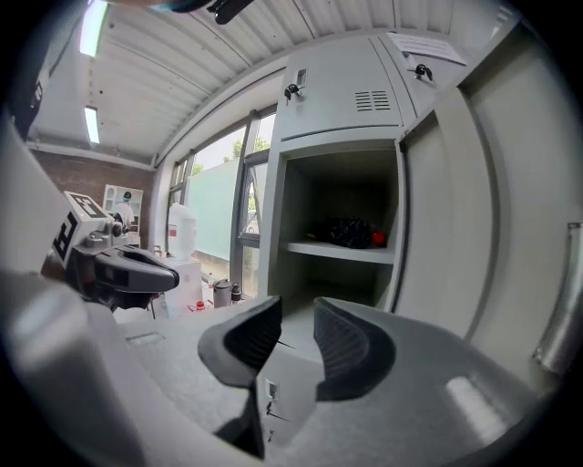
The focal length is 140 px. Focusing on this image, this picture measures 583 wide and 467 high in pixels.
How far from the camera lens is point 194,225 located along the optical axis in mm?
1099

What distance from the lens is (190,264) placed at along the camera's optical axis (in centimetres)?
101.4

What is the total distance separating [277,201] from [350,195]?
413 millimetres

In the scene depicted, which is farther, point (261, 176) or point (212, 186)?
point (212, 186)

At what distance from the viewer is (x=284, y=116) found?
291 mm

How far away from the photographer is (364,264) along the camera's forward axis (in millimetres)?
550

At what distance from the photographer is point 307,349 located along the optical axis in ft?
0.84

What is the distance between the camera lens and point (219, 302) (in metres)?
1.15

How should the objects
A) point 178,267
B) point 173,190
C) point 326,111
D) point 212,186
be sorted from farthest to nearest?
point 173,190 > point 212,186 > point 178,267 > point 326,111

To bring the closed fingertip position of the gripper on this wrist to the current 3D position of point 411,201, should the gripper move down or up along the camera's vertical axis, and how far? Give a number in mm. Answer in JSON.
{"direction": "up", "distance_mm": 100}

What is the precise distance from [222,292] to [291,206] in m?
1.16

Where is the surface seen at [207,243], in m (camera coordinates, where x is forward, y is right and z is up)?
(1.818, -1.246, -0.191)

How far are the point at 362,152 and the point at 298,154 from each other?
0.455 ft

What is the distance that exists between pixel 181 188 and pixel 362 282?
10.573 feet

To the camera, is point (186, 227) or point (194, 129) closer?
point (186, 227)

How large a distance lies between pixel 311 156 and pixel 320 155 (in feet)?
0.06

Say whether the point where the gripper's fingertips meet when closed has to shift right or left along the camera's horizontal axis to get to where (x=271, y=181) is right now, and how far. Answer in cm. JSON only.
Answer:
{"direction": "left", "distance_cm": 4.1}

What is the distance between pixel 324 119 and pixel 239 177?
1372 millimetres

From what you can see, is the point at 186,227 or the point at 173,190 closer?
the point at 186,227

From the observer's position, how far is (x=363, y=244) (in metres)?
0.31

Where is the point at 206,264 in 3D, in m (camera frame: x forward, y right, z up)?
(1.841, -1.296, -0.510)

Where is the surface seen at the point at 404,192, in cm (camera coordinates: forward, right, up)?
(18.2, 17.8, 6.1)

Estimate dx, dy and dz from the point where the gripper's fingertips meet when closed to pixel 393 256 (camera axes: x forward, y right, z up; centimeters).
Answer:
(13.2, 20.8, 0.1)

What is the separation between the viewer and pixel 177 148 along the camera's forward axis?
2056 millimetres

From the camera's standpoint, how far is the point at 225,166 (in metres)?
1.64

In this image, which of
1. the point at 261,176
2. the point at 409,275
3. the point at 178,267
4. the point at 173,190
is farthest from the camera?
the point at 173,190

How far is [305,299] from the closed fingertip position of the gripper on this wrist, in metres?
0.42
